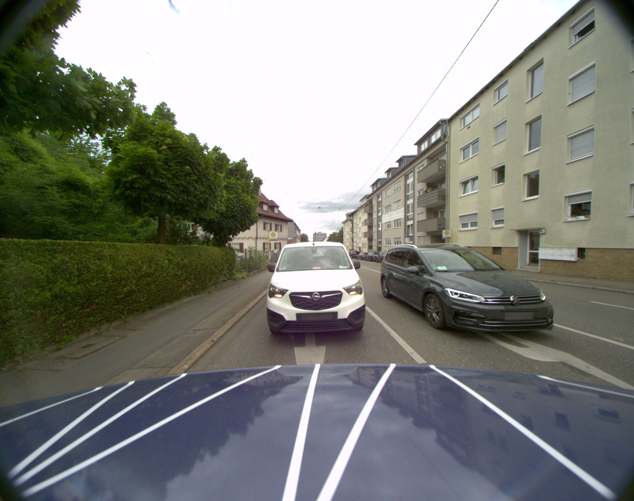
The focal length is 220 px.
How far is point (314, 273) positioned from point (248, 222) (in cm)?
676

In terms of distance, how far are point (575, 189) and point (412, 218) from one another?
763 inches

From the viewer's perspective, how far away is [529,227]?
1323 centimetres

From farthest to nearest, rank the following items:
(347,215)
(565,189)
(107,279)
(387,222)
1. (347,215)
2. (387,222)
3. (565,189)
4. (107,279)

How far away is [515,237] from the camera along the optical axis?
14128mm

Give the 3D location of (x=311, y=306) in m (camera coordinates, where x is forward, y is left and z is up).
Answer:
(3.44, 0.10, -0.83)

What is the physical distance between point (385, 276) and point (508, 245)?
13.2 meters

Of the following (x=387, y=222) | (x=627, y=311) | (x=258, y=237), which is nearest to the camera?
(x=627, y=311)

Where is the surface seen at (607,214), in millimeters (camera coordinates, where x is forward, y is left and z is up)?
(9713, -12643, 1675)

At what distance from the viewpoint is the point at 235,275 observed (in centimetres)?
1097

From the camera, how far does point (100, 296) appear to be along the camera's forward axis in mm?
3845

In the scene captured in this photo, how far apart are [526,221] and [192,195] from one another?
57.5 feet

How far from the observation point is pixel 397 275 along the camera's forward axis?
589 centimetres

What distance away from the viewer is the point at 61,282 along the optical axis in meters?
3.28

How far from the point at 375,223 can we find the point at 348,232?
105 feet

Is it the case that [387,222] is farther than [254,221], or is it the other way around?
[387,222]

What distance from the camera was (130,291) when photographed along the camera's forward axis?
4.52 meters

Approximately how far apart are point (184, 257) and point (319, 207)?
29132 mm

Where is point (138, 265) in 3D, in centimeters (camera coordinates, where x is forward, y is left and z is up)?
(474, 382, -26)

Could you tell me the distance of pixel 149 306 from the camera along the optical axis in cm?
511

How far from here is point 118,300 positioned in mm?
4251

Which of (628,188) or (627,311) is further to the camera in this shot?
(628,188)

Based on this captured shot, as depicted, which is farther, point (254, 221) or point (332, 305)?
point (254, 221)
